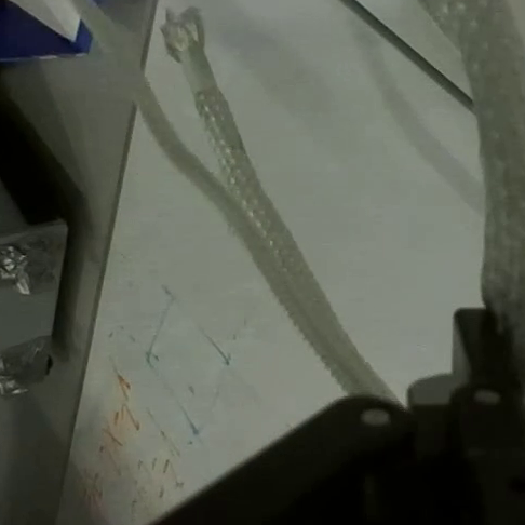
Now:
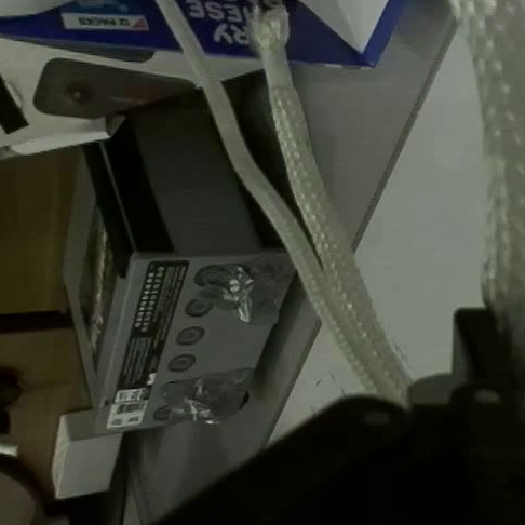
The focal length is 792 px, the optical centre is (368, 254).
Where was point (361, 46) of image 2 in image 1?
[72, 36]
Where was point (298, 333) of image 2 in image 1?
[84, 295]
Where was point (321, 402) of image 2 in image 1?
[121, 353]
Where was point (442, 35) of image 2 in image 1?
[146, 15]
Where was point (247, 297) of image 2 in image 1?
[24, 272]
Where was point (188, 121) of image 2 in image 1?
out of view
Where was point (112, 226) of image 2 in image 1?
out of view
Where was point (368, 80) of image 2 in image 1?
[95, 59]
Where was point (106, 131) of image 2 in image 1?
out of view
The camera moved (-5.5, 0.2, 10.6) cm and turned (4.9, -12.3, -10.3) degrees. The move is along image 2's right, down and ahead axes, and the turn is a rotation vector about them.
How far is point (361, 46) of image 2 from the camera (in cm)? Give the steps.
Match in image 1: (72, 36)
Lens distortion: small
Corrected for the turn = (72, 36) rotated by (-4.9, 12.3, 10.3) degrees = (291, 85)
Shift in x = 291 - 361 = -70 px
Pixels from centre = 291 - 368 = -77 px
Depth = (focal length × move right - pixels from centre × move ahead) / shift = (792 × (-5.5) - (-77) × 10.6) / (-70) = (-4356 - (-816.2)) / (-70) = -3539.8 / (-70) = 50.6 cm
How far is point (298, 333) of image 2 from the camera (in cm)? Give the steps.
Match in image 1: (84, 295)
Lens distortion: small
Corrected for the turn = (84, 295) rotated by (-4.9, 12.3, 10.3) degrees = (255, 325)
Shift in x = 255 - 298 = -43 px
Pixels from centre = 255 - 368 = -113 px
Depth = (focal length × move right - pixels from centre × move ahead) / shift = (792 × (-5.5) - (-113) × 10.6) / (-43) = (-4356 - (-1197.8)) / (-43) = -3158.2 / (-43) = 73.4 cm
